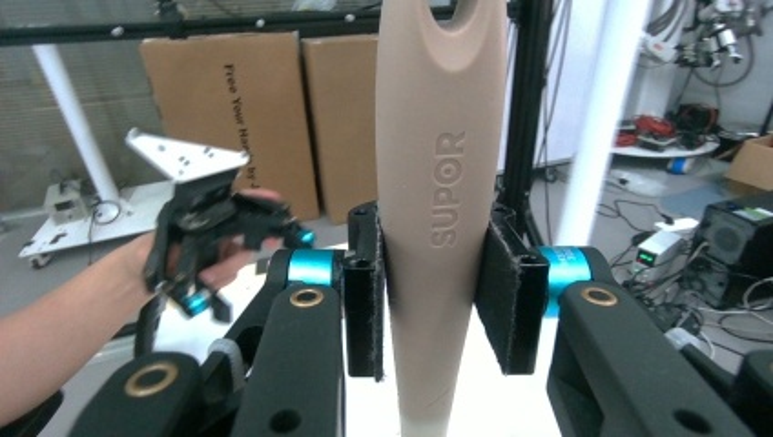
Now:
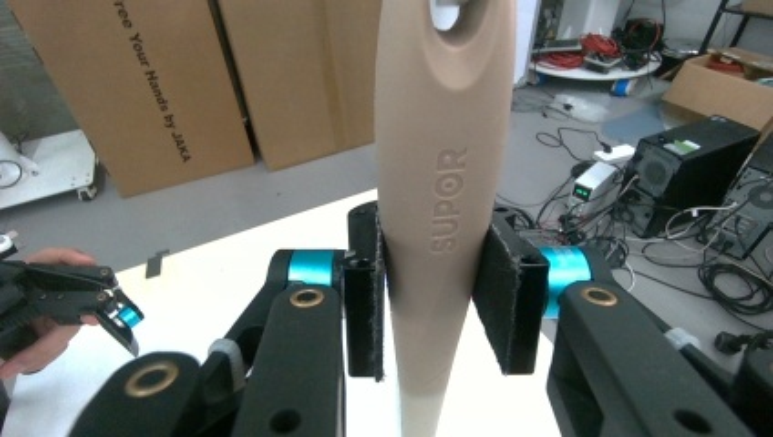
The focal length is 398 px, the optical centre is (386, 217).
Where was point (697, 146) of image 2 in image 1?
[770, 214]
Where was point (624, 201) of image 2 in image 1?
[693, 268]
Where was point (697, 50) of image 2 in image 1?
[756, 132]
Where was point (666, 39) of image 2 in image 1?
[722, 122]
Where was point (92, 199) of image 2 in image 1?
hidden
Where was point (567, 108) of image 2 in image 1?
[623, 182]
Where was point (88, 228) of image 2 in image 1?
hidden
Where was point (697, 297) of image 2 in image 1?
out of view
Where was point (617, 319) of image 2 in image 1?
on the gripper
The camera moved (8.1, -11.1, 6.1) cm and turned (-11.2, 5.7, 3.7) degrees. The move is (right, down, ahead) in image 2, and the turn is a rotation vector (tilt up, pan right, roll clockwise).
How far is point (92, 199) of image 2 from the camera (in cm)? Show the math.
Same point in image 1: hidden, so can't triangulate
Depth ≈ 186.4 cm
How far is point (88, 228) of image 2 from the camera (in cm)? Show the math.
Same point in image 1: hidden, so can't triangulate
Depth ≈ 170.4 cm
